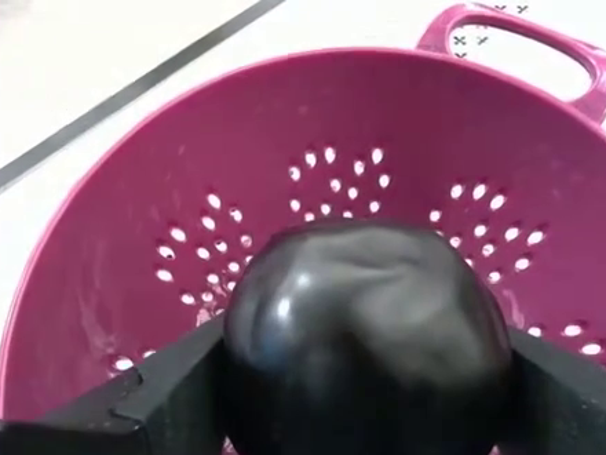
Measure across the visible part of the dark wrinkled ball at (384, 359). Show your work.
True span ≈ 5.2 cm
Edges: (226, 359), (510, 359)
Span in the image = 510 - 226 = 284 px
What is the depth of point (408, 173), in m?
0.147
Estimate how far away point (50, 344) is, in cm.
10.5
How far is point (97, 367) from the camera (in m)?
0.117
